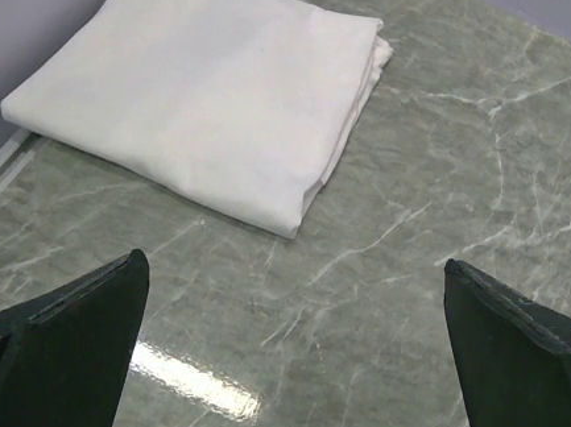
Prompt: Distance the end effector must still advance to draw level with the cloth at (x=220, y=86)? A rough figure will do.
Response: In the gripper's forward direction, the gap from the tips to the cloth at (x=220, y=86) measures 10 inches.

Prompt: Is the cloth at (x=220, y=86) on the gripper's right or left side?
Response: Compared with the jaws, the cloth at (x=220, y=86) is off to the left.

